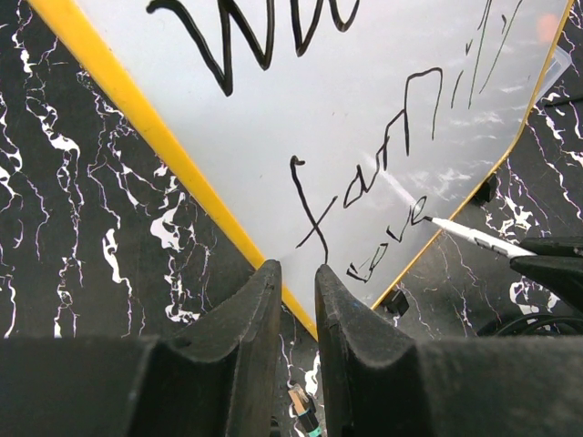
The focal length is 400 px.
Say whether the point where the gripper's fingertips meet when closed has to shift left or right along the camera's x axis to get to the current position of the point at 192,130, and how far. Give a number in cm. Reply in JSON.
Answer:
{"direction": "left", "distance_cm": 2.7}

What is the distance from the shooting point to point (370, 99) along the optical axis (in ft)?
0.506

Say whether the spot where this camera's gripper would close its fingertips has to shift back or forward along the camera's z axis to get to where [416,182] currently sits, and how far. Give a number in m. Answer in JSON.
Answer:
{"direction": "forward", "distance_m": 0.095}

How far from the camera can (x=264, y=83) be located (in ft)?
0.360

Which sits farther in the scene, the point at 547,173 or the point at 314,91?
the point at 547,173

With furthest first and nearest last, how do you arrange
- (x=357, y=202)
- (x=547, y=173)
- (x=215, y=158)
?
(x=547, y=173), (x=357, y=202), (x=215, y=158)

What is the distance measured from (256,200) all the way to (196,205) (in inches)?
10.28

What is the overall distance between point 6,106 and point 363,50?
16.48 inches

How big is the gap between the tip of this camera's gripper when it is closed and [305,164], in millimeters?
40

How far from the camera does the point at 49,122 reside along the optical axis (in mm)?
402

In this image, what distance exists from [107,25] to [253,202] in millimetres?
72

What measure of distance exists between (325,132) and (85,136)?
34.0cm

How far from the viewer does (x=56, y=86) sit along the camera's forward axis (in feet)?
1.355

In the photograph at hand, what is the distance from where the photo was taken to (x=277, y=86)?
0.114m

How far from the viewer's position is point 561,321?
0.350m

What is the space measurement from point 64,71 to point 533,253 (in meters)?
0.469

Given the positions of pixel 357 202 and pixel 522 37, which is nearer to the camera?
pixel 357 202

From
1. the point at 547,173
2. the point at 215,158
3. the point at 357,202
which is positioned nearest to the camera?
the point at 215,158

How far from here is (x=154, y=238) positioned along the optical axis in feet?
1.230

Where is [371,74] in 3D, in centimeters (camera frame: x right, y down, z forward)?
(3.0, -5.3, 14.5)

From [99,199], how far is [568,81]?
1.724 feet

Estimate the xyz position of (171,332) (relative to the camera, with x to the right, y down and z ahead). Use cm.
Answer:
(-10.7, 10.2, 35.3)

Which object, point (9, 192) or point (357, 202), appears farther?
point (9, 192)

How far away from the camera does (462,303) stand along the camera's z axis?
0.369 meters

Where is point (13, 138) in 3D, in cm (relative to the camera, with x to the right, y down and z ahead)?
(-27.7, -7.9, 39.6)

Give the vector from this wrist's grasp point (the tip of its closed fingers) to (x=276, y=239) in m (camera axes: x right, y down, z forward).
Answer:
(-0.008, -0.010, 0.012)

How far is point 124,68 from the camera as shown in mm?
82
